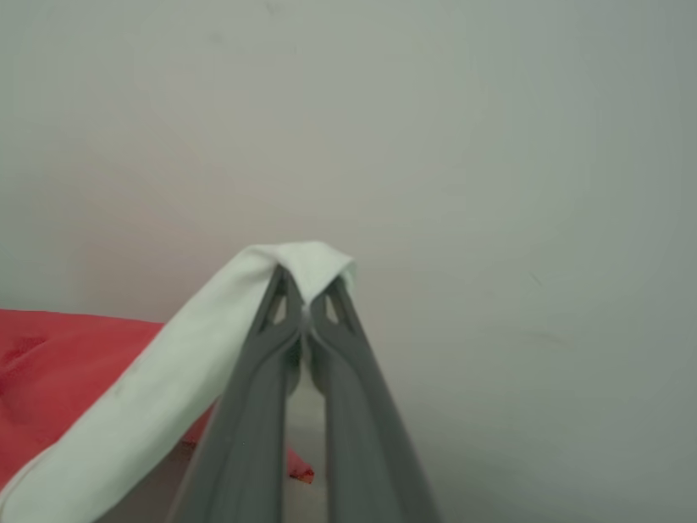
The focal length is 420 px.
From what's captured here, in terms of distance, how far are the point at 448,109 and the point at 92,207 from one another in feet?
1.12

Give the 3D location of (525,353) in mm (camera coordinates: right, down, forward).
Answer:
(149, 78, 373)

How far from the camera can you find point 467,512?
49.1 centimetres

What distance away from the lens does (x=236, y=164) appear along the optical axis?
0.34 meters

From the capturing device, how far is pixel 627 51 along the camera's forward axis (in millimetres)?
253

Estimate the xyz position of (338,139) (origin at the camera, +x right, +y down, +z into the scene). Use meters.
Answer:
(-0.008, -0.093, 0.310)

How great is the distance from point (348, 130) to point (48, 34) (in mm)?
266

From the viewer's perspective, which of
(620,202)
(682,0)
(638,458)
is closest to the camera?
(682,0)

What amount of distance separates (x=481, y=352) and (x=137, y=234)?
343mm

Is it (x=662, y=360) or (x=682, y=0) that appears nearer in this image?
(x=682, y=0)

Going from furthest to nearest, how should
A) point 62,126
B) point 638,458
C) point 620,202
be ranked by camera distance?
point 638,458 → point 62,126 → point 620,202

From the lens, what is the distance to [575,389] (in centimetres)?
38.0

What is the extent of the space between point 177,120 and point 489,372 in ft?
1.15

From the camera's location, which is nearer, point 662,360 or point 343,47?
point 343,47

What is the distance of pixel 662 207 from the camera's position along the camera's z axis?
0.29 meters

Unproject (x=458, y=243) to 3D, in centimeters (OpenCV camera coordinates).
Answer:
(8.5, -1.5, 33.5)

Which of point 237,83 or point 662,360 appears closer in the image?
point 237,83

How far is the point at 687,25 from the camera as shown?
24.2 centimetres

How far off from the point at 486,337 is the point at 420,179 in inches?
6.05

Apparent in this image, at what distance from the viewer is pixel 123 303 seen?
0.44m

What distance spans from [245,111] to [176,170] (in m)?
0.09

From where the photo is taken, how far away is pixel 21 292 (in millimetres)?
473

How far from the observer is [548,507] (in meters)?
0.46
